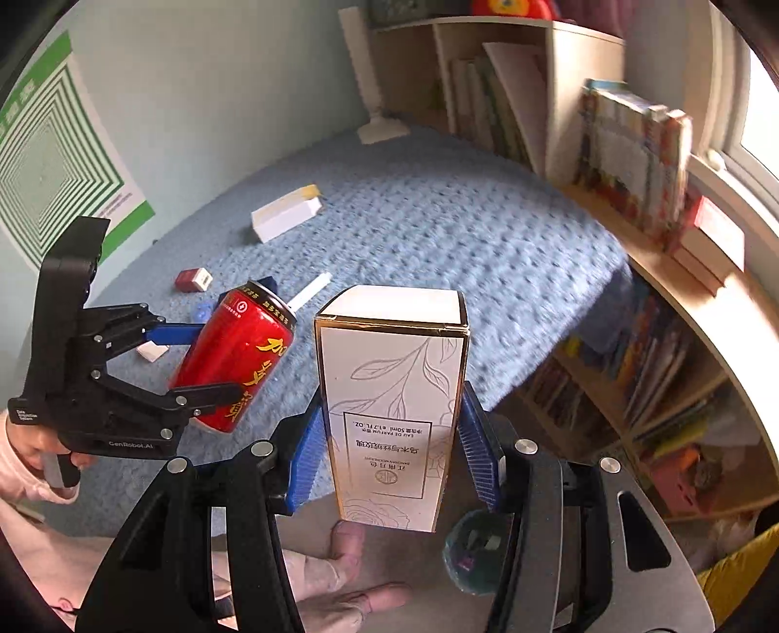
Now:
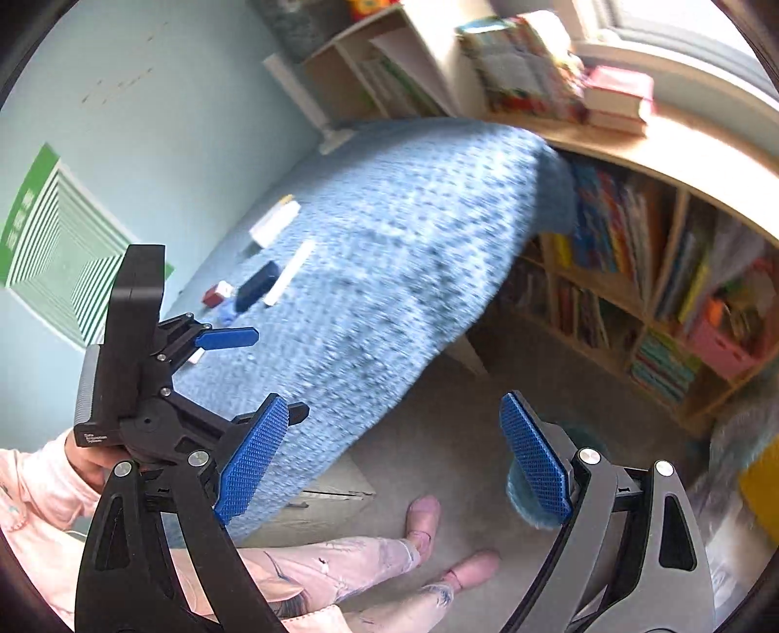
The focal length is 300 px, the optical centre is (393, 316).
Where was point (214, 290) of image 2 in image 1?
[192, 276]
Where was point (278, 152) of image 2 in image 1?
[313, 119]
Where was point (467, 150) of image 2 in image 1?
[550, 235]
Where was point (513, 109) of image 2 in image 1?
[600, 196]
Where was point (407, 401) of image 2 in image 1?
hidden
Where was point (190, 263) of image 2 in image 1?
[176, 211]
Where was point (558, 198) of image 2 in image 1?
[609, 319]
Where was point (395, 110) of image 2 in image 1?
[467, 129]
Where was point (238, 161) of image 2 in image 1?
[265, 114]
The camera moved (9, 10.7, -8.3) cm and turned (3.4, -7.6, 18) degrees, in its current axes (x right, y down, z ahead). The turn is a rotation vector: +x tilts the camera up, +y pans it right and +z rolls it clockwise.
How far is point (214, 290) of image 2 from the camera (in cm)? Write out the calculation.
Same point in image 1: (192, 276)
Lens distortion: too large to triangulate
Depth by eye ≈ 52.3 cm
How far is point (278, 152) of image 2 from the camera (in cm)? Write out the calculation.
Same point in image 1: (313, 119)
Lens distortion: too large to triangulate
Depth by eye ≈ 76.9 cm
